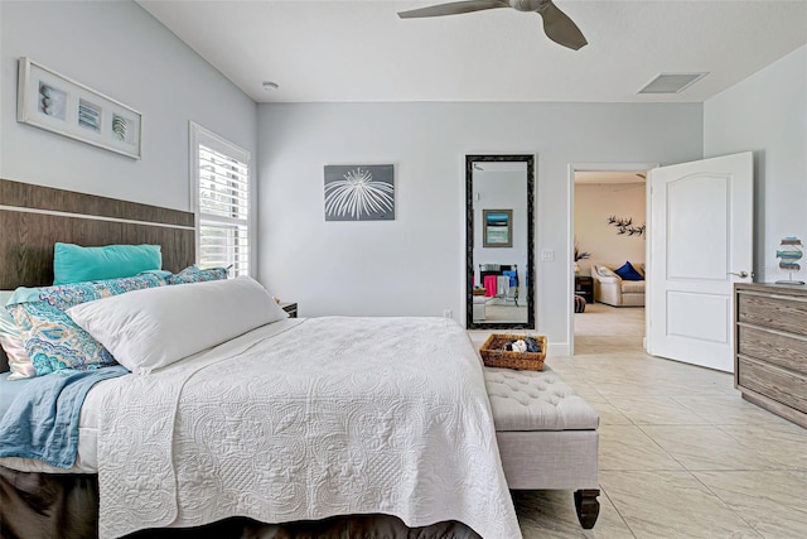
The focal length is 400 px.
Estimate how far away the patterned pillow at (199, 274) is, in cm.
239.5
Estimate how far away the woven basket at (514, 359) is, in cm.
213.3
